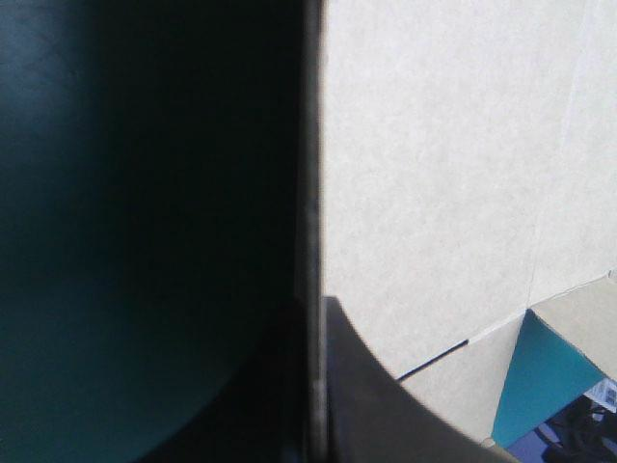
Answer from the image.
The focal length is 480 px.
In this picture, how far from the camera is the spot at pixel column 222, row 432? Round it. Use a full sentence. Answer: The range from the camera to the spot at pixel column 222, row 432 is 7 centimeters.
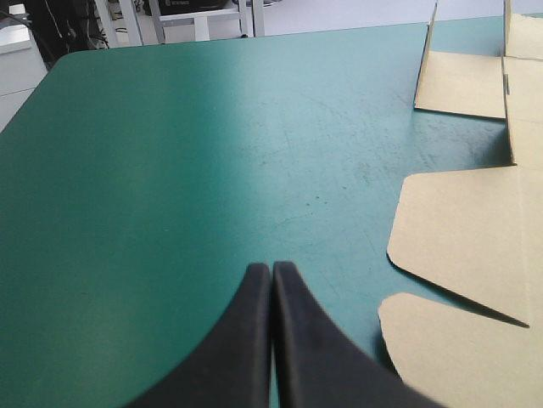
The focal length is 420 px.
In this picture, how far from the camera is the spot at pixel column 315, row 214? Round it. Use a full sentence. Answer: The range from the camera to the spot at pixel column 315, row 214 is 38 centimeters.
